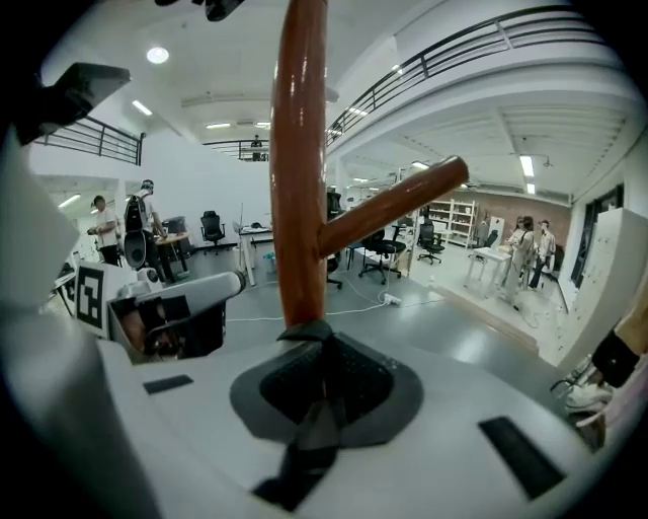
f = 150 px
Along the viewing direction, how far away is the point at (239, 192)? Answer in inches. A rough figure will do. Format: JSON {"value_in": 153}
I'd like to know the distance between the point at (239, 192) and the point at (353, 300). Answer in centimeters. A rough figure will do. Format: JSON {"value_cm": 433}
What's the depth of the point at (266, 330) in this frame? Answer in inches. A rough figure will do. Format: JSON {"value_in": 53}
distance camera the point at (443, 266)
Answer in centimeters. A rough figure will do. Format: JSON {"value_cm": 356}
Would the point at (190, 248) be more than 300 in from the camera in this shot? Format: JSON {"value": false}
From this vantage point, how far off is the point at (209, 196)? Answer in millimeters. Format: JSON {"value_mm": 3510}
